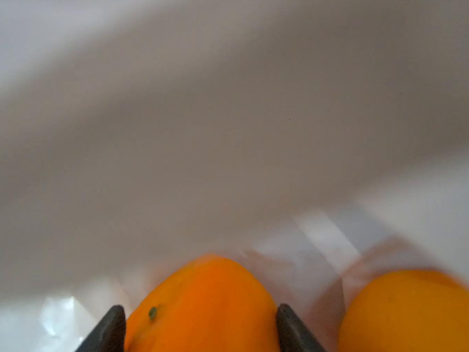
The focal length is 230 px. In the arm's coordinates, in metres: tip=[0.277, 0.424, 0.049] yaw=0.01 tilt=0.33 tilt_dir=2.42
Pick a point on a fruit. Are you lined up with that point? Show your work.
Fruit: at (202, 348)
Where the gripper would land: (198, 317)
Offset right in the image ≈ 0.006 m
Offset up in the image ≈ 0.005 m (measured in the arm's xy plane; from this camera angle, the point appears below the landing spot)
Image right, in the arm's axes = (cos(yaw), sin(yaw)) = (cos(0.01), sin(0.01)) = (1.000, 0.010)
Image up, in the arm's axes = (-sin(yaw), cos(yaw)) = (-0.010, 1.000)
Move = offset right · image right + offset up · image up = 0.006 · (1.000, 0.010) + 0.005 · (-0.010, 1.000) = (0.006, 0.005) m
Target = tip + move = (0.277, 0.424) + (0.006, 0.005) = (0.283, 0.429) m
Length of the move = √(0.006² + 0.005²) = 0.008 m
Lined up (within 0.02 m)? 0.008 < 0.02, so yes
